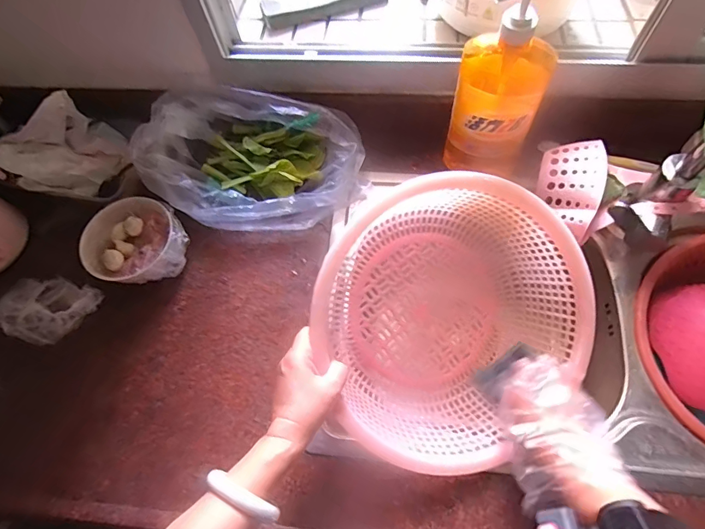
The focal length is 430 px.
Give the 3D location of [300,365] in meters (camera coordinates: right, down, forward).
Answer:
(-0.050, 0.096, 0.415)

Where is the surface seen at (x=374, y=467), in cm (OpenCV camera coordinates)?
(2.6, 23.2, 49.7)

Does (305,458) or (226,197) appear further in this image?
(226,197)

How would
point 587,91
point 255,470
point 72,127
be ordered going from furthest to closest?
point 587,91, point 72,127, point 255,470

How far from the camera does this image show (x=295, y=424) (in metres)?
0.386

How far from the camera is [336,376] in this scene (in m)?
0.426

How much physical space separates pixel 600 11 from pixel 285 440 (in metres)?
0.742

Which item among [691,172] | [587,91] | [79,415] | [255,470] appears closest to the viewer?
[255,470]

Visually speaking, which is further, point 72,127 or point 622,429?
point 72,127

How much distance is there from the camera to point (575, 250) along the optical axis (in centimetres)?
48.8

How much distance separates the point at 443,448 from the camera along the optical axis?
49.1cm

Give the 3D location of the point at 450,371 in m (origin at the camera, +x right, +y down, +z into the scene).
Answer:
(0.128, 0.140, 0.571)

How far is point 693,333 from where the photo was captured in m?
0.552

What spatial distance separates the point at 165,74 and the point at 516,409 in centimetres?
89.6

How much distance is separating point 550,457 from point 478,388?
178 millimetres

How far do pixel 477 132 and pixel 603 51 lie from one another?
205 mm

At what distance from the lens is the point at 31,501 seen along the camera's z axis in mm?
496

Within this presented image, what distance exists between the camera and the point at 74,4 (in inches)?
27.09

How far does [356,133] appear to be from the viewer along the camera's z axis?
62.6cm

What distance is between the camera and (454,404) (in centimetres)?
56.3

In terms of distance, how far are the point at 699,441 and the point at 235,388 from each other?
0.549 meters

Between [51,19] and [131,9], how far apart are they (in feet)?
0.478

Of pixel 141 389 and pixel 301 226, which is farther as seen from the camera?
pixel 301 226
